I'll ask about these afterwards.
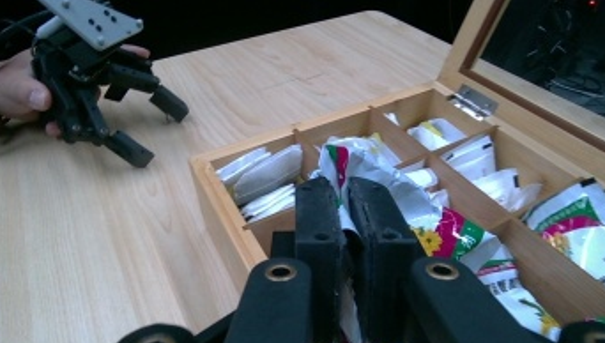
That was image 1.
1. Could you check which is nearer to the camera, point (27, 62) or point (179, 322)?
Closer: point (179, 322)
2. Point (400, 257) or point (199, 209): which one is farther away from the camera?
Point (199, 209) is further away.
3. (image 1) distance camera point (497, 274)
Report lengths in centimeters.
It's roughly 21.4 centimetres from the lens.
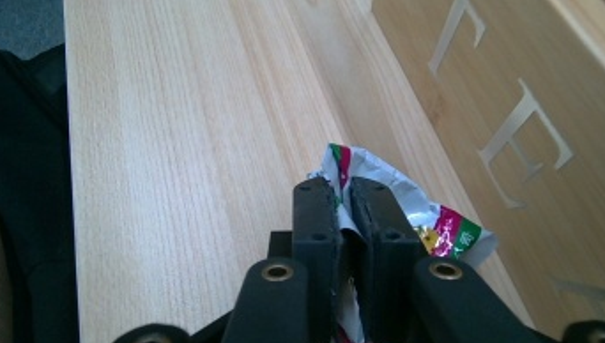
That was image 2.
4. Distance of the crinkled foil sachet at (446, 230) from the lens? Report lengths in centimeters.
Looks like 9.8 centimetres.
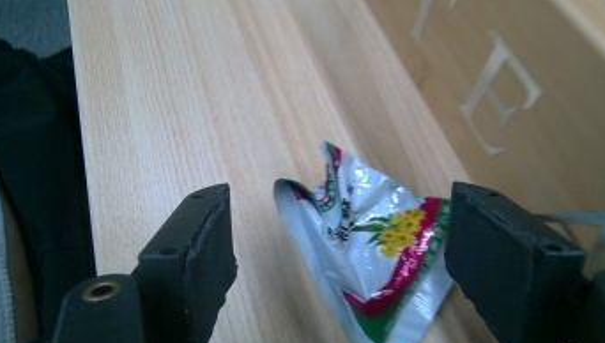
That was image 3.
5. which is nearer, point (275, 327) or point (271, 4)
point (275, 327)
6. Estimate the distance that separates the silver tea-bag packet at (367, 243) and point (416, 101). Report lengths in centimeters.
It's about 7.7 centimetres.
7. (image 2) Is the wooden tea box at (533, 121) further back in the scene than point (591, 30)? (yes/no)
yes
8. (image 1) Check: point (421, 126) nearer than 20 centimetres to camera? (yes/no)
no
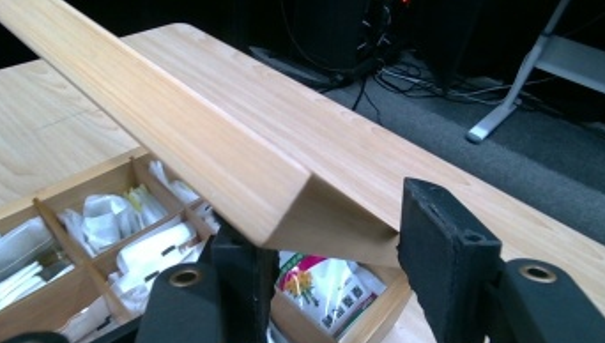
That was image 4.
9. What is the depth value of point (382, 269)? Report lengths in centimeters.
Roughly 25.9 centimetres from the viewpoint.
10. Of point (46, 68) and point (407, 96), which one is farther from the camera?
It's point (407, 96).
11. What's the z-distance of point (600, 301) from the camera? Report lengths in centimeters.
The camera is 33.6 centimetres from point (600, 301).
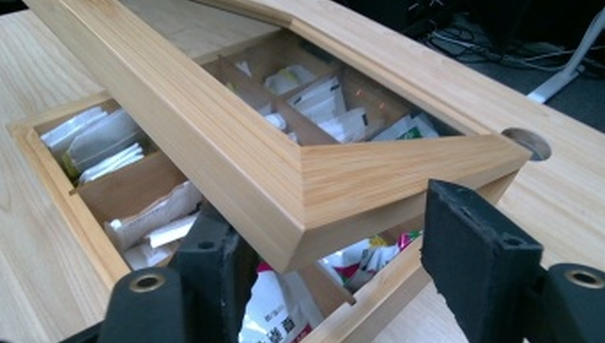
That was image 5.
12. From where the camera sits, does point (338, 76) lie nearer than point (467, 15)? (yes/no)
yes
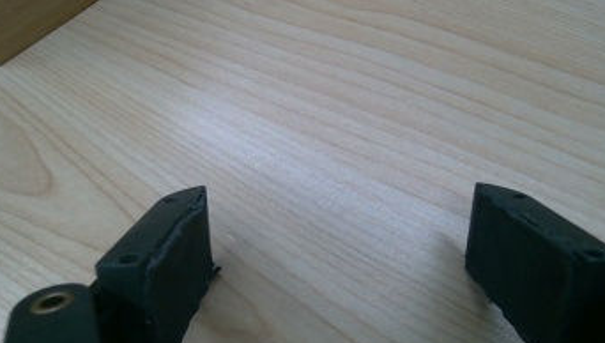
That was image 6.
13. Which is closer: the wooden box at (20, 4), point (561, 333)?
Point (561, 333) is in front.
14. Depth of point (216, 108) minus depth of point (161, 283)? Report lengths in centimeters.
Point (216, 108) is farther by 6.9 centimetres.
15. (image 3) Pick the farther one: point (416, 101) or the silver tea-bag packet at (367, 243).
Point (416, 101) sits farther back.
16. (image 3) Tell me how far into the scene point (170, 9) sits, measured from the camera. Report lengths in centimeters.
Roughly 20.8 centimetres from the viewpoint.
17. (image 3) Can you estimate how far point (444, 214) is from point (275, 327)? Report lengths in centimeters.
Around 7.1 centimetres, point to point.
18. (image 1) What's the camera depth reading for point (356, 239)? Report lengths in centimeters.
8.7 centimetres or so.
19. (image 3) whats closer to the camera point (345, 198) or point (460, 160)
Point (345, 198) is nearer the lens.
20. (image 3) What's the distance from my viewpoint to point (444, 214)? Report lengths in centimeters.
Maybe 13.5 centimetres.
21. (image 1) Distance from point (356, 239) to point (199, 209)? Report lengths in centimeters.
Close to 26.6 centimetres.
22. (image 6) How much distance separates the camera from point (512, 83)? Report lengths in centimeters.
The depth is 13.6 centimetres.
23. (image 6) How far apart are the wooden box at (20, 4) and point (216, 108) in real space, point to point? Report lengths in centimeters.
8.3 centimetres or so.
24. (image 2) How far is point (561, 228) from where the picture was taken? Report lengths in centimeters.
10.8 centimetres, roughly.
